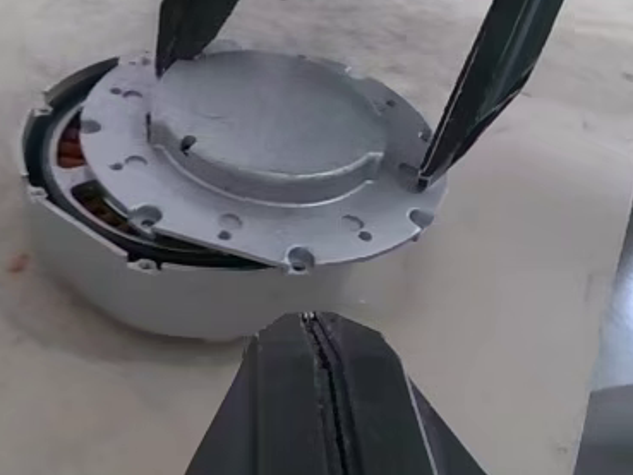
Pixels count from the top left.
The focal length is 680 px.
Farther one, the spot at (124, 9) or the lid at (263, 150)?
The spot at (124, 9).

farther from camera: the spot at (194, 287) or the spot at (218, 66)?
The spot at (218, 66).

Let me know the depth of the housing at (108, 268).
155 mm.

